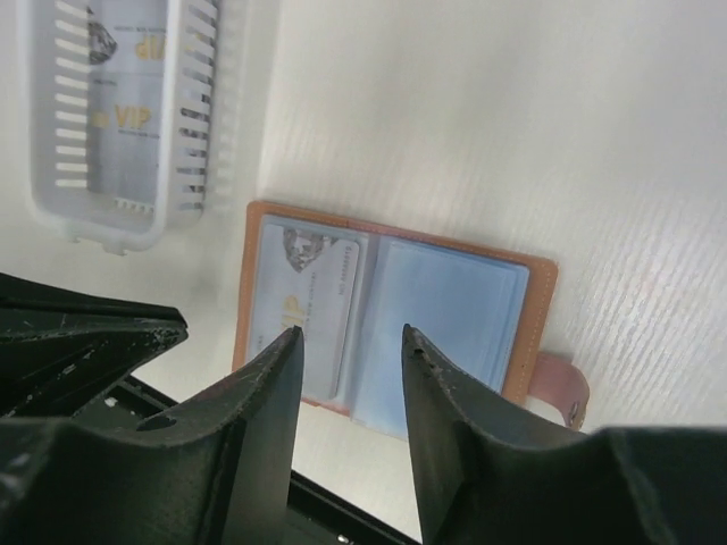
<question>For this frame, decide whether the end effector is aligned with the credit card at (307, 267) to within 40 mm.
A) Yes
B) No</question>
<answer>B) No</answer>
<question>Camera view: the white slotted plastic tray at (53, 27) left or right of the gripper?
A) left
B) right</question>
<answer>A) left</answer>
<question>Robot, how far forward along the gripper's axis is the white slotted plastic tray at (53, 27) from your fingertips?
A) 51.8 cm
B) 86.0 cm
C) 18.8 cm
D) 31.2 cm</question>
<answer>C) 18.8 cm</answer>
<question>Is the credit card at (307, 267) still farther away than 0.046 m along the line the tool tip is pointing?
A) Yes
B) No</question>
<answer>A) Yes</answer>
